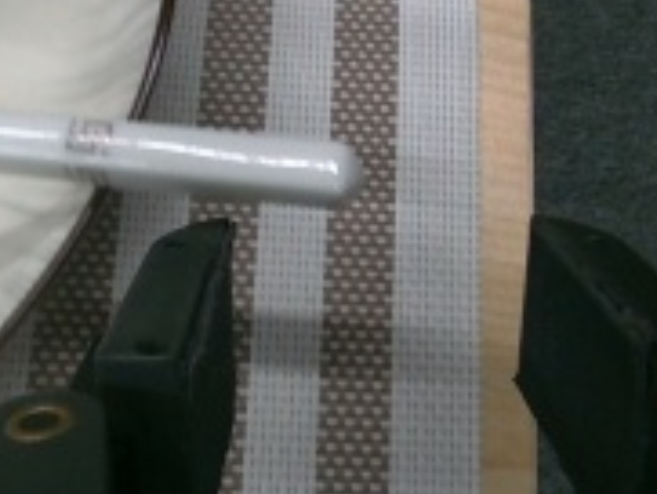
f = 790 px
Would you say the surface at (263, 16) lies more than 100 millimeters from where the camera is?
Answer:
Yes.
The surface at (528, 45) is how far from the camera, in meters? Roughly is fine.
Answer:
I'd estimate 0.15 meters.
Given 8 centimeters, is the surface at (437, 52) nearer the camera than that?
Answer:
No.
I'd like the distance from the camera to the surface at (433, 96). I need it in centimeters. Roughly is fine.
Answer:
Looks like 14 centimeters.
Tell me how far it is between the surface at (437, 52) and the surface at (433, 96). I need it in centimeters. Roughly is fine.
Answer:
Straight line: 1 centimeter.
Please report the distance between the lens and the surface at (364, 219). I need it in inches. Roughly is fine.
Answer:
Maybe 5 inches.
